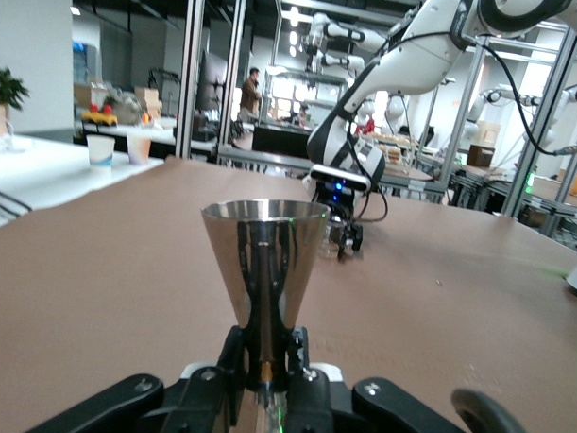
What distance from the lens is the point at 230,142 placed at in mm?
1870

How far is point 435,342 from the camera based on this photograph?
0.42 metres

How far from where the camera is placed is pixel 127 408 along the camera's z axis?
10.0cm

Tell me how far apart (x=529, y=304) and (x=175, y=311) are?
541 millimetres

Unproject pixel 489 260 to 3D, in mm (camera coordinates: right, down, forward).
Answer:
(426, 93, 766)

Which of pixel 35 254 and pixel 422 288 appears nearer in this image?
pixel 35 254

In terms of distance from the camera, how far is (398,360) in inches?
14.94

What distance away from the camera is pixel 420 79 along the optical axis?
1.938 feet

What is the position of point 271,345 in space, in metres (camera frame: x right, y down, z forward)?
(-0.006, 0.046, 0.130)

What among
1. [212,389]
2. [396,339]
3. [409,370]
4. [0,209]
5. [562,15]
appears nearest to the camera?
[212,389]

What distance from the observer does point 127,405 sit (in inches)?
3.98

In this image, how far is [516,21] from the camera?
514 millimetres

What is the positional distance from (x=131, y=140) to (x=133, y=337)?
90.8 centimetres

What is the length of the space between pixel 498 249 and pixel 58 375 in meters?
0.89

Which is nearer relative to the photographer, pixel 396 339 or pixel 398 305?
pixel 396 339

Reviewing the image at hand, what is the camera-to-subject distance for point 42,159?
980 mm

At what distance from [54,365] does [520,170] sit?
139.1 centimetres

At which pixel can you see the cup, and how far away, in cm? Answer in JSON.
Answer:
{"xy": [264, 266], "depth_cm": 11.6}
